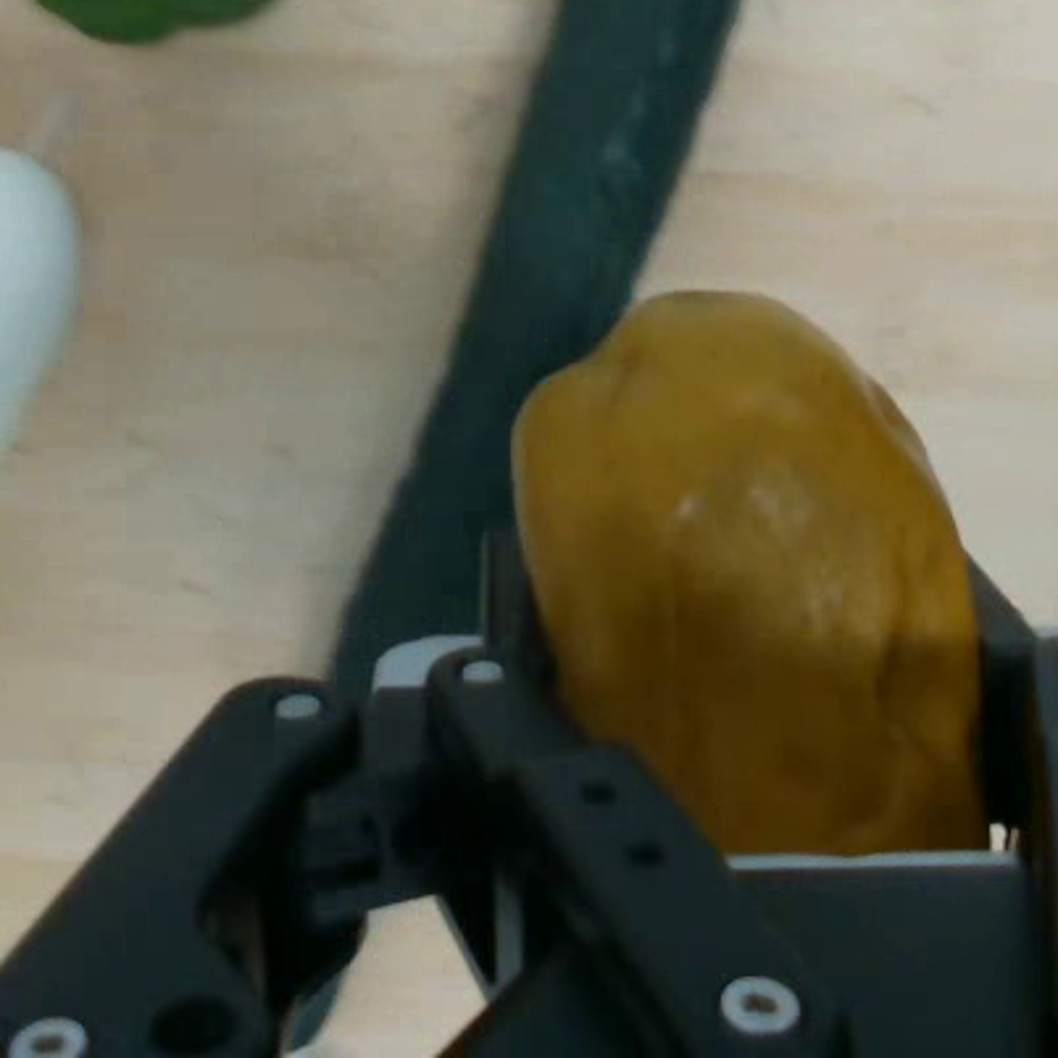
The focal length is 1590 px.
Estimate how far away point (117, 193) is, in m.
0.37
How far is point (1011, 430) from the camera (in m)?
0.35
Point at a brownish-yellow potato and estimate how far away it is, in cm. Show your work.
Location: (740, 538)
Edges: (539, 596), (963, 558)
Apparent span = √((963 − 539)² + (596 − 558)²) = 426 px
True span ≈ 4.3 cm
Distance = focal length × true span / apparent span = 1590 × 4.3 / 426 = 16.0 cm
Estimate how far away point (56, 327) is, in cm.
35.2
